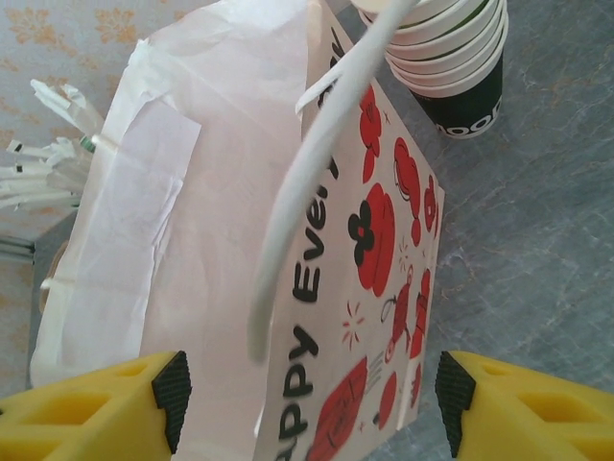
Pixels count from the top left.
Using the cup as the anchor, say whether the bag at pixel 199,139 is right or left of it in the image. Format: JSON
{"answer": "left"}
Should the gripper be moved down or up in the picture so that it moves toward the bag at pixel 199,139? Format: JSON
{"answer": "up"}
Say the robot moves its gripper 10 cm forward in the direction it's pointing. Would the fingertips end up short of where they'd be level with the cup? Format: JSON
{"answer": true}
